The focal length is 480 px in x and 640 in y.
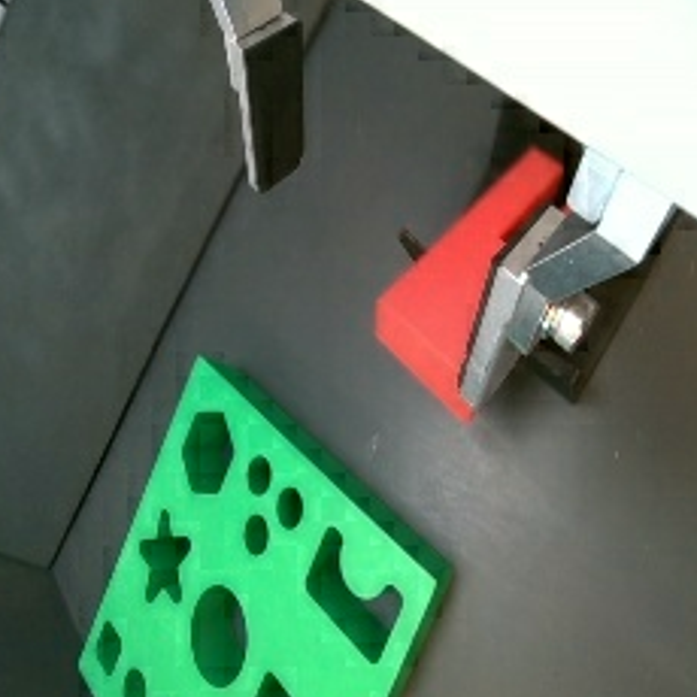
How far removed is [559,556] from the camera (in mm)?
303

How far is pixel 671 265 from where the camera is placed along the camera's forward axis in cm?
30.0

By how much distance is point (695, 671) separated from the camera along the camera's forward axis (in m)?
0.27

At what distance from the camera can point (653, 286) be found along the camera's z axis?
30.3cm

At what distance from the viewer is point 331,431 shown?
383mm

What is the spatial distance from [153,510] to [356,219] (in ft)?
0.81

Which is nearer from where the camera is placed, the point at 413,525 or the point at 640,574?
the point at 640,574

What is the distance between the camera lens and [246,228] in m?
0.45

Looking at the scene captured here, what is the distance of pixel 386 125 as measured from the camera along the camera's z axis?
1.320ft

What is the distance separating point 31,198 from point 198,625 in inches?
12.43

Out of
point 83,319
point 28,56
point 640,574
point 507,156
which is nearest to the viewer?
point 640,574

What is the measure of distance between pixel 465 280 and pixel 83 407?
15.66 inches

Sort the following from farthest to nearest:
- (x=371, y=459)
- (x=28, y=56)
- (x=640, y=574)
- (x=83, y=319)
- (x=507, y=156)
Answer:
(x=83, y=319)
(x=28, y=56)
(x=371, y=459)
(x=507, y=156)
(x=640, y=574)

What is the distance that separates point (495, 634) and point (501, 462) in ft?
0.28

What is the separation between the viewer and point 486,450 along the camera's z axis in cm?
33.1

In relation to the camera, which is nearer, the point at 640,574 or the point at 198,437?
the point at 640,574

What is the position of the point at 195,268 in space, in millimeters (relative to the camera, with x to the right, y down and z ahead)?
(-153, -60, 471)

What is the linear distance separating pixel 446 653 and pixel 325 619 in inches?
3.38

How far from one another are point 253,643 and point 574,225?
0.31m

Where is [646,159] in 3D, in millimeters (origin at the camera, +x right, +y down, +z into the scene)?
(41, -20, 66)

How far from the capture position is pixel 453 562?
329mm

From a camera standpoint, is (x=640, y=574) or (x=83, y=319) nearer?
(x=640, y=574)

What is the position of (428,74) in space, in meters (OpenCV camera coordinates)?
(0.066, -0.169, 0.393)
